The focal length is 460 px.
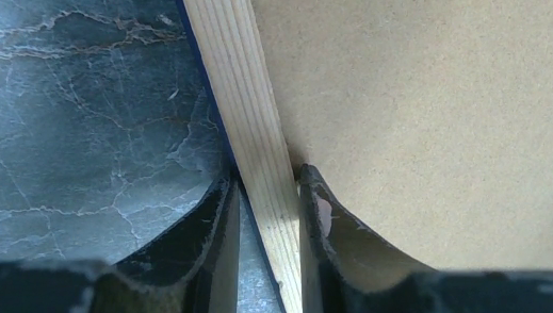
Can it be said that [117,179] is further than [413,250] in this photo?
No

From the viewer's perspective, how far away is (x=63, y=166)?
0.420 ft

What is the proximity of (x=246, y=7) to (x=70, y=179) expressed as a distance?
69 mm

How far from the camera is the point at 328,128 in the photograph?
15.0 cm

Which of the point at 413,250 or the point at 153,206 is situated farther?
the point at 413,250

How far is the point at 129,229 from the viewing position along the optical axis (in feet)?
0.486

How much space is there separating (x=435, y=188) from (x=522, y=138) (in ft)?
0.142

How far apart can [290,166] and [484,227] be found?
11.5 centimetres

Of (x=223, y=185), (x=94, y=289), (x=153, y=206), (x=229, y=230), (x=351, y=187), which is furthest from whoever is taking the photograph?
(x=351, y=187)

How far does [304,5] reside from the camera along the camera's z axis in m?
0.125

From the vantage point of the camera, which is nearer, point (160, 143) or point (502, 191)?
point (160, 143)

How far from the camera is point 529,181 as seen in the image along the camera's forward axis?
0.206m

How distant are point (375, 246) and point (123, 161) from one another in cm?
8.1

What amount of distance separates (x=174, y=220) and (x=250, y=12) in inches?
2.93

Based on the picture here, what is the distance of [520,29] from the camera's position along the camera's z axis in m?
0.157

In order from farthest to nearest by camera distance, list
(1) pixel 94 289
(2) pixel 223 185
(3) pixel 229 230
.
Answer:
(2) pixel 223 185, (3) pixel 229 230, (1) pixel 94 289

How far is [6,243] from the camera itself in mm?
134

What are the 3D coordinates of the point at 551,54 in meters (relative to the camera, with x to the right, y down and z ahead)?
(0.103, -0.038, 0.169)

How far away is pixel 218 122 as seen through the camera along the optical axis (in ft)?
0.429

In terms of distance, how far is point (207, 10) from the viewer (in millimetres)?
110

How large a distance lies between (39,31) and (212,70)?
0.042 meters

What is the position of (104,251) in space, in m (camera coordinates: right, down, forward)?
(-0.055, 0.030, 0.149)

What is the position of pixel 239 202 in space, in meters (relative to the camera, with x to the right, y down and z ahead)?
(-0.009, 0.011, 0.110)
